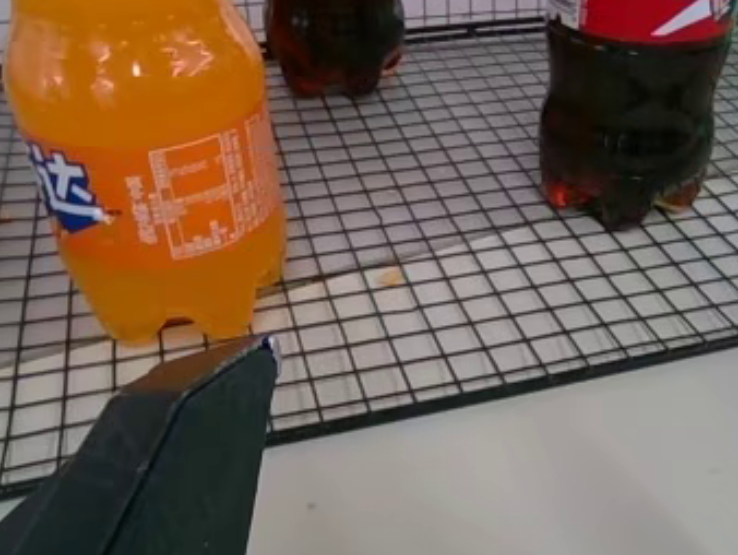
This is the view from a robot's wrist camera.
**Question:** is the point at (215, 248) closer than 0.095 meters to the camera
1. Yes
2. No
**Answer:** 2

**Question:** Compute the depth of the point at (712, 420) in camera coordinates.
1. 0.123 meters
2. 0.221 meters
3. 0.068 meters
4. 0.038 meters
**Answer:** 2

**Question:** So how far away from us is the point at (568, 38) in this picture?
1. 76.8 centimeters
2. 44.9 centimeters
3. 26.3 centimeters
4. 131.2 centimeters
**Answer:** 3

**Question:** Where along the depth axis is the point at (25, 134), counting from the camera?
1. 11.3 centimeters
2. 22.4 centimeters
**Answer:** 2

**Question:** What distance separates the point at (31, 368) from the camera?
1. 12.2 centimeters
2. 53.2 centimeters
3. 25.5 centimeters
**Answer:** 3

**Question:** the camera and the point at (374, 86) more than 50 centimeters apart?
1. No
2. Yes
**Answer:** 1

